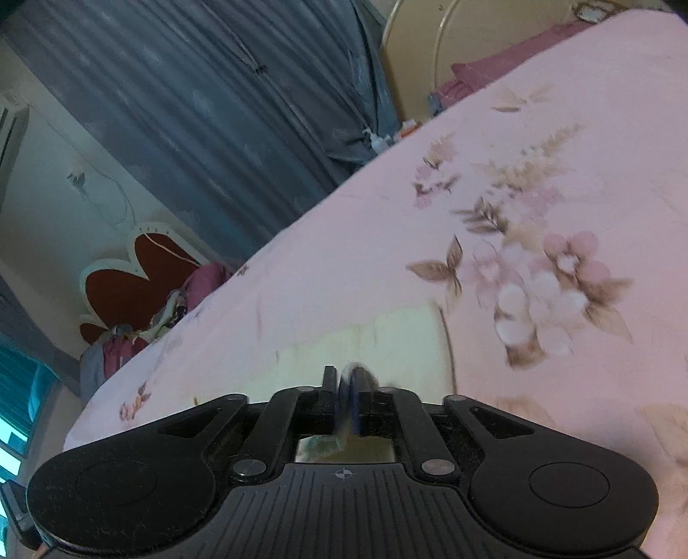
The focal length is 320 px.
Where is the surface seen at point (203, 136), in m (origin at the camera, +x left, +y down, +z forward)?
(0.657, -0.738, 1.232)

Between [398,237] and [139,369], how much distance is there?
60.0 centimetres

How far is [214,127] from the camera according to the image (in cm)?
121.4

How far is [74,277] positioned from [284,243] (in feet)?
7.077

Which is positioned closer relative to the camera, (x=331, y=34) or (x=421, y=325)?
(x=421, y=325)

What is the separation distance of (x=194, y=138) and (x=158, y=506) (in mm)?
1565

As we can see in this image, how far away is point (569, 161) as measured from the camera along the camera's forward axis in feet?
0.672

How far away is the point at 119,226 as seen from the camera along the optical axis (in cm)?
148.7

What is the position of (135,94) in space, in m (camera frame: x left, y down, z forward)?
(0.980, -0.940, 1.014)

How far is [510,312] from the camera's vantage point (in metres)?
0.183

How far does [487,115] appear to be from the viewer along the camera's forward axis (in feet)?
1.042

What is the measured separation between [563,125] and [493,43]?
1.390 meters

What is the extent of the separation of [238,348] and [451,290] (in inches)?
9.77

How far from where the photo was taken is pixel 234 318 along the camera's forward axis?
1.310ft

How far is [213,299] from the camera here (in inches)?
19.20

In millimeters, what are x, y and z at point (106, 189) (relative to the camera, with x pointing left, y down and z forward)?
(1344, -605, 1345)

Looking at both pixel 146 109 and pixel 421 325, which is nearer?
pixel 421 325

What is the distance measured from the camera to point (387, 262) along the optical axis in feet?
0.937

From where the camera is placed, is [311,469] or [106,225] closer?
[311,469]

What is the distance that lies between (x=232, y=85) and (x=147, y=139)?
1.626 ft

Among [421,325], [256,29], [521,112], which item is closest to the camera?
[421,325]

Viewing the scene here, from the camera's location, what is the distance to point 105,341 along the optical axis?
165.8 cm

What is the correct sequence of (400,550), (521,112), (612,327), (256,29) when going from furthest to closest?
(256,29) > (521,112) > (612,327) > (400,550)
